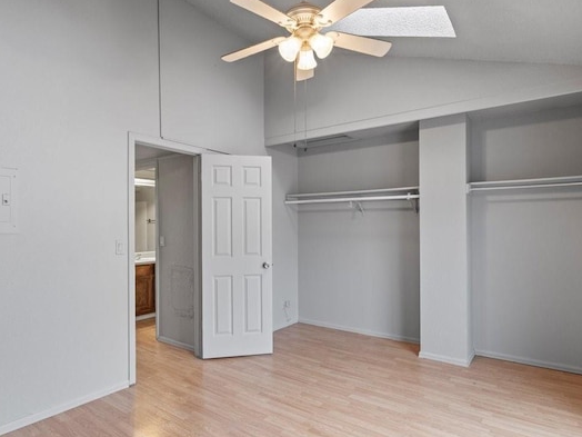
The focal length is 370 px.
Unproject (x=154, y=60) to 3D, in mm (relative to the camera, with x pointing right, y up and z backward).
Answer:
(-1268, 1466, -3455)

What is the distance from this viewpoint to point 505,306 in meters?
3.75

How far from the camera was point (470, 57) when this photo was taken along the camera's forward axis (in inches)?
131

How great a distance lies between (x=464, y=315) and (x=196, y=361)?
2.69m

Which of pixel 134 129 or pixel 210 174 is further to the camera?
pixel 210 174

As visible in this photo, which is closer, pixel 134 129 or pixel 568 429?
pixel 568 429

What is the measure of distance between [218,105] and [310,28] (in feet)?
6.91

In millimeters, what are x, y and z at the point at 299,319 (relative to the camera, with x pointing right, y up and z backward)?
(112, -1415, -5202)

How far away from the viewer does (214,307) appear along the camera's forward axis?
3.87 metres

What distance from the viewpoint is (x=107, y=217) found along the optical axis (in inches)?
121

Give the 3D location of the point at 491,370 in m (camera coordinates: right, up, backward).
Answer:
(1.86, -1.41, -3.49)

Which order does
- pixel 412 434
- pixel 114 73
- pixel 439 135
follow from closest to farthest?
1. pixel 412 434
2. pixel 114 73
3. pixel 439 135

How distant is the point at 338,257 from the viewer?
4870 mm

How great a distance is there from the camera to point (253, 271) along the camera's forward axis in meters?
3.98

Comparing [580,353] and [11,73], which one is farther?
[580,353]

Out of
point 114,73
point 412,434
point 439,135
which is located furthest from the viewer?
point 439,135

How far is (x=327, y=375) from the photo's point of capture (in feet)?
11.0

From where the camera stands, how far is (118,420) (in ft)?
8.49

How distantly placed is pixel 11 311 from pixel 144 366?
146 centimetres

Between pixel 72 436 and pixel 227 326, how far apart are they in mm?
1699

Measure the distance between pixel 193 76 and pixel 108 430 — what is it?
321cm

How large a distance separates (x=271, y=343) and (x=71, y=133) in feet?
8.93

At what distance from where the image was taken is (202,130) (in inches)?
155
